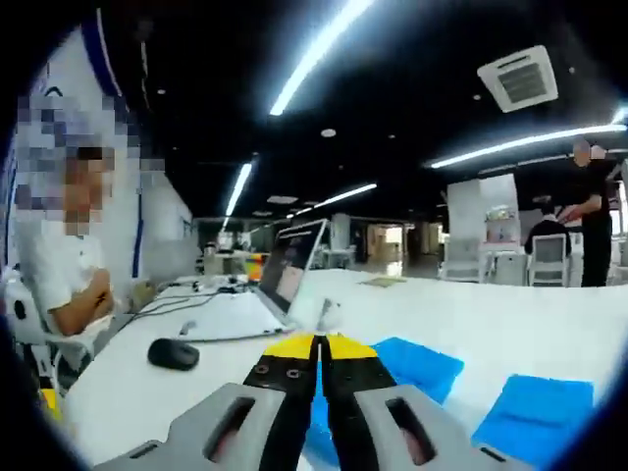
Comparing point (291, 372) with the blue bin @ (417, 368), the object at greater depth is the blue bin @ (417, 368).
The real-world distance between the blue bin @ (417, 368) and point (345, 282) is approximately 0.825 metres.
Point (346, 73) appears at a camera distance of 1.676 metres.
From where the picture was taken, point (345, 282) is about 1.026 metres away.
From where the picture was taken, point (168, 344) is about 0.232 metres away.
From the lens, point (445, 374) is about 0.159 metres away.
